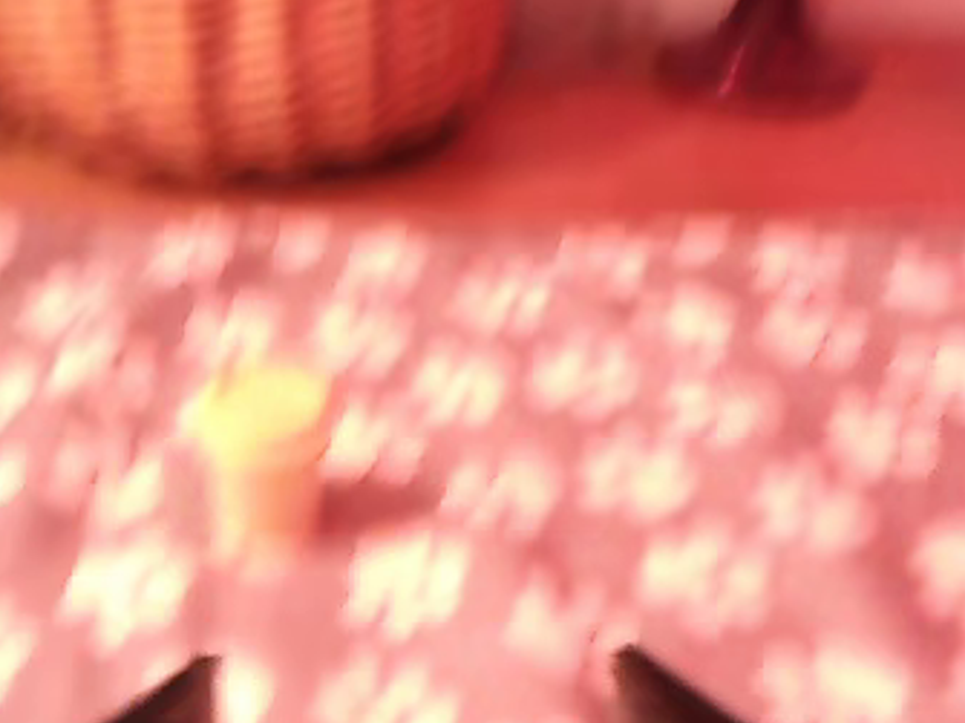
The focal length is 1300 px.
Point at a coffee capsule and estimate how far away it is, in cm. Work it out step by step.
Pixel: (260, 456)
Endpoints: (256, 361), (256, 557)
Size in the image = 557 − 361 = 196 px
Physical size ≈ 5.0 cm
Distance from the camera = focal length × physical size / size in the image = 1300 × 5.0 / 196 = 33.2 cm
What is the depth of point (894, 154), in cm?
53.0
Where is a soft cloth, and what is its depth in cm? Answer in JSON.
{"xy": [871, 511], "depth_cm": 34.9}
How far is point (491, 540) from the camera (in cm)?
33.9
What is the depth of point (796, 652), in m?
0.308
